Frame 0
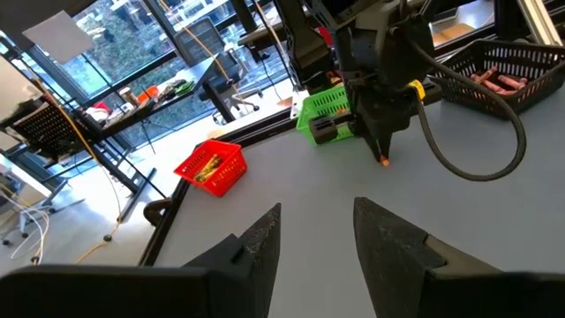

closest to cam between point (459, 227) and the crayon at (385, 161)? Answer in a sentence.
Of the crayon at (385, 161) and point (459, 227), the one nearer the lens is point (459, 227).
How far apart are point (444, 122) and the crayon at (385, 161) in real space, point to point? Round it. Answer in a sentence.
The segment joining point (444, 122) and the crayon at (385, 161) has a length of 5 inches.
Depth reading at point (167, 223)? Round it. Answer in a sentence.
The z-distance from the camera to point (167, 223) is 23 inches.
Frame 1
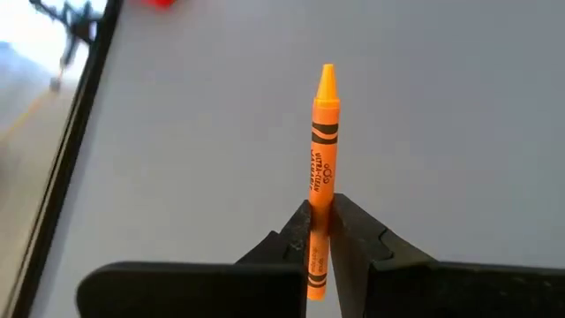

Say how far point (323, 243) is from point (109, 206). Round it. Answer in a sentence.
Going straight from point (323, 243) to point (109, 206) covers 13 inches.
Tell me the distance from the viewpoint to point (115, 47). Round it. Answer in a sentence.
The distance from the camera to point (115, 47) comes out to 19 inches.
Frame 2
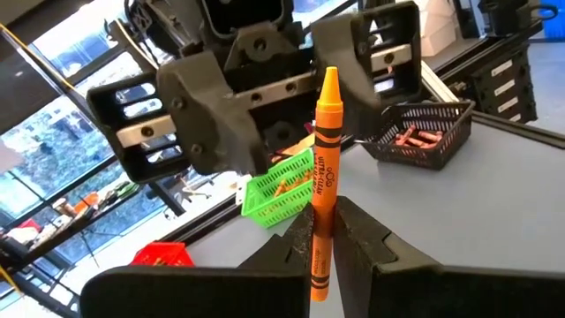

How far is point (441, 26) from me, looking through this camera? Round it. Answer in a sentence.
In camera coordinates, point (441, 26) has a depth of 109 inches.
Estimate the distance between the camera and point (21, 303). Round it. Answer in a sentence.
From where the picture was taken, point (21, 303) is about 111 inches away.
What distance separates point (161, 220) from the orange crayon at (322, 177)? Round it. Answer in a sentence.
The 3D distance between point (161, 220) and the orange crayon at (322, 177) comes to 135 inches.
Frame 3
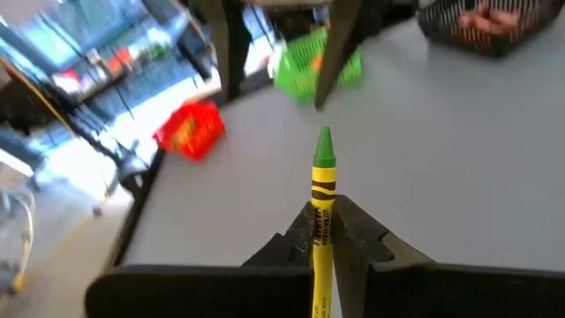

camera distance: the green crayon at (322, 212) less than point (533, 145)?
yes
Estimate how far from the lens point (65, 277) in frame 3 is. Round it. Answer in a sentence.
The distance from the camera to point (65, 277) in frame 3 comes out to 81 inches.
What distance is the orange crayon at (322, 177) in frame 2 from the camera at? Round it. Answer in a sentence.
The range from the camera to the orange crayon at (322, 177) in frame 2 is 4 inches.
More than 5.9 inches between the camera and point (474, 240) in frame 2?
yes
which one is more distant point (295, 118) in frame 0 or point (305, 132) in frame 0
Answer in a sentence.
Of point (295, 118) in frame 0 and point (305, 132) in frame 0, the one sitting further away is point (295, 118) in frame 0.
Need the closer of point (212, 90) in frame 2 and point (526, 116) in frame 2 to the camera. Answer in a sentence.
Of point (212, 90) in frame 2 and point (526, 116) in frame 2, the camera is closer to point (212, 90) in frame 2.
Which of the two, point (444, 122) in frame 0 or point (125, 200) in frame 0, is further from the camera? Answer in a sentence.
Of the pair point (444, 122) in frame 0 and point (125, 200) in frame 0, the one farther out is point (125, 200) in frame 0.
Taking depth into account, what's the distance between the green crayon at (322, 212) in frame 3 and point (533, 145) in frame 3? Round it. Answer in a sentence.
The actual distance between the green crayon at (322, 212) in frame 3 and point (533, 145) in frame 3 is close to 12 inches.
